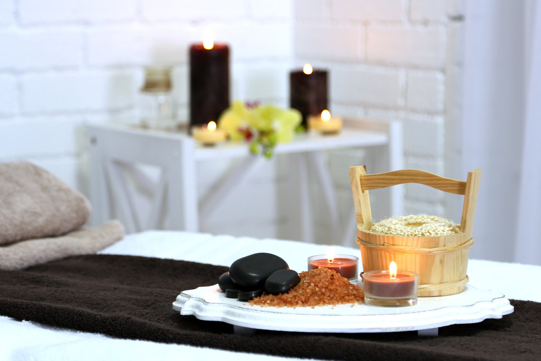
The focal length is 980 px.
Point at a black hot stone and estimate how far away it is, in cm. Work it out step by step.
Location: (255, 269)
Edge pixels: (231, 277), (284, 261)
Span in the image = √((284 - 231)² + (277 - 261)²) = 55 px
Real span ≈ 5.7 cm
Distance = focal length × real span / span in the image = 980 × 5.7 / 55 = 101.6 cm
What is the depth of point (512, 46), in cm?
181.3
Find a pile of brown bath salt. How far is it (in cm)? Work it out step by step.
Location: (315, 291)
Edge pixels: (249, 301), (360, 287)
Span in the image = √((360 - 249)² + (301 - 287)²) = 112 px
Real span ≈ 11.2 cm
Distance = focal length × real span / span in the image = 980 × 11.2 / 112 = 98.0 cm
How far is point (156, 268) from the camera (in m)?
1.292
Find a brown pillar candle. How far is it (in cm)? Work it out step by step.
Location: (208, 81)
Edge pixels: (206, 123), (211, 33)
Span in the image = √((211 - 206)² + (123 - 33)²) = 90 px
Real span ≈ 18.2 cm
Distance = focal length × real span / span in the image = 980 × 18.2 / 90 = 198.2 cm
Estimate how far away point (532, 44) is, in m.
1.689
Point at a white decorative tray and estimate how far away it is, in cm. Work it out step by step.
Location: (346, 314)
Edge pixels: (172, 306), (510, 311)
Span in the image = √((510 - 172)² + (311 - 306)²) = 338 px
Real span ≈ 33.1 cm
Distance = focal length × real span / span in the image = 980 × 33.1 / 338 = 96.0 cm
